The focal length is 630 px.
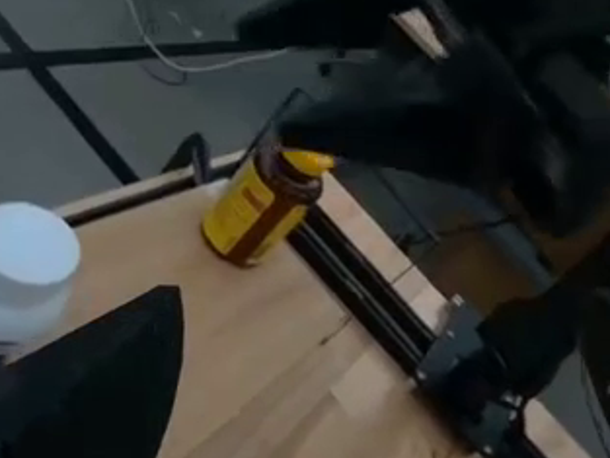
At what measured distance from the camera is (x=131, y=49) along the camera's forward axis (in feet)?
7.901

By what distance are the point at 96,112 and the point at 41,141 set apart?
26.9cm

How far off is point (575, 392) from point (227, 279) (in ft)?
8.636

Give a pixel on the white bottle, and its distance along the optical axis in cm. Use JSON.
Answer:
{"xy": [4, 273], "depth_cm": 30.2}

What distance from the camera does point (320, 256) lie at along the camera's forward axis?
2.455 ft

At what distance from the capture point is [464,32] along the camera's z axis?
23.0 centimetres

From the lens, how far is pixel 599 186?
189 millimetres

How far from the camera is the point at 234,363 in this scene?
527 millimetres

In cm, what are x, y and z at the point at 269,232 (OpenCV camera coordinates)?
(-3.1, 0.3, 57.2)

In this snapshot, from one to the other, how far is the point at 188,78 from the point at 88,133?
65.1 cm

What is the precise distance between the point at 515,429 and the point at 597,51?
59.7cm

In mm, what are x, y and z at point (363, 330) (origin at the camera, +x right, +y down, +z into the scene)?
(68, 116, 729)

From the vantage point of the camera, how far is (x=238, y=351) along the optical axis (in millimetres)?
538

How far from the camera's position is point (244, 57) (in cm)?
290.8

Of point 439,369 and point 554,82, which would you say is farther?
point 439,369

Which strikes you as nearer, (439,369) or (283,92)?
(439,369)

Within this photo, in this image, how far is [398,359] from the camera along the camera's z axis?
0.730 metres

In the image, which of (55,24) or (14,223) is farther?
(55,24)
